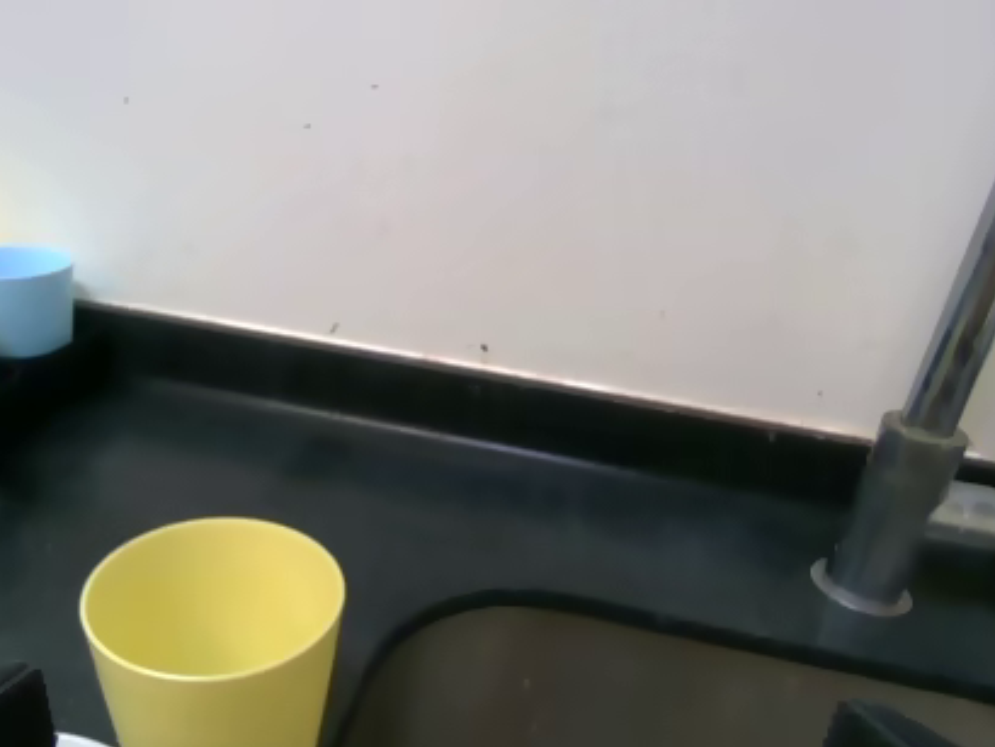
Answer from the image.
<question>Pushed sideways the short way to the frame's border, which border does the yellow cup at x=209, y=607 hit, right or left?</question>
<answer>left</answer>
<question>Slicing the image top to bottom at a point between the faucet at x=916, y=508 and the yellow cup at x=209, y=607, would the faucet at x=916, y=508 be in the left or right half?</question>
<answer>right</answer>
